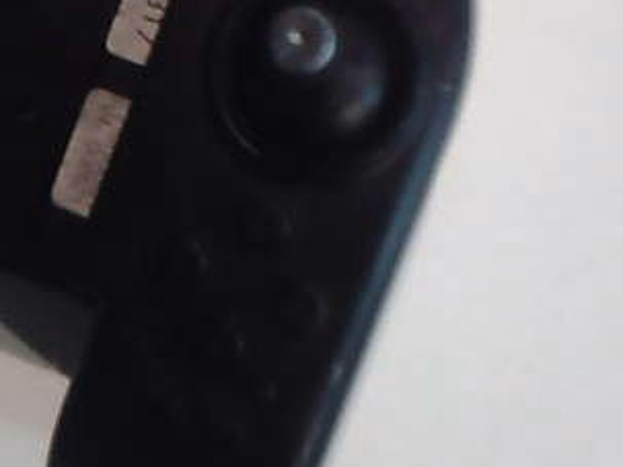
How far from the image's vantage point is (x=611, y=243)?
6.48 inches

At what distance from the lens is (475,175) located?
167mm

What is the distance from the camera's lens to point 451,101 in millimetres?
123

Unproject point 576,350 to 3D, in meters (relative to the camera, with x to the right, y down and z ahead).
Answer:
(0.046, 0.021, 0.167)

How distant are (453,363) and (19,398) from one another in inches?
3.24

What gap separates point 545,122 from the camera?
165 millimetres

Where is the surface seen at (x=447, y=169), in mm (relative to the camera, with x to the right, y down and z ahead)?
(24, -11, 167)

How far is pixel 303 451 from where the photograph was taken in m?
0.124

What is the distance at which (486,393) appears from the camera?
169 millimetres

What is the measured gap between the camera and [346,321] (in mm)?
123

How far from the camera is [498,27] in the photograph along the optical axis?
16.5 centimetres

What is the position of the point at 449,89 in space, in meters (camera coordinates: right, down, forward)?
(0.018, -0.018, 0.122)

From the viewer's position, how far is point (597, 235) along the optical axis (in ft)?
0.541
